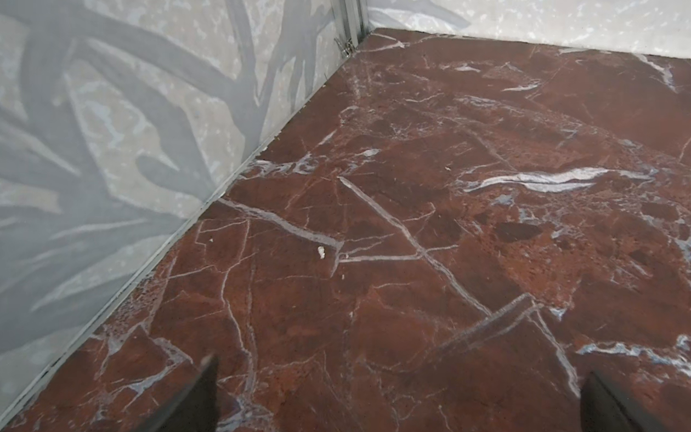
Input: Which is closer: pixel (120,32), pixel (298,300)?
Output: pixel (298,300)
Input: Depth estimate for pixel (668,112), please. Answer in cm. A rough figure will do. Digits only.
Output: 25
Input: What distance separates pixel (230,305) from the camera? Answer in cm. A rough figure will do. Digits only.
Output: 23
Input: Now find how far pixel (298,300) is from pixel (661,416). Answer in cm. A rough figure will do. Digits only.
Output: 18
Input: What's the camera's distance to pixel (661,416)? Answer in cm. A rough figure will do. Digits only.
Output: 15
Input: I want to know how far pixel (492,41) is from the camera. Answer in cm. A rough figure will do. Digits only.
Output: 36
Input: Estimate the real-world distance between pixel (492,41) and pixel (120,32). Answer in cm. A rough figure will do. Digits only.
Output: 33
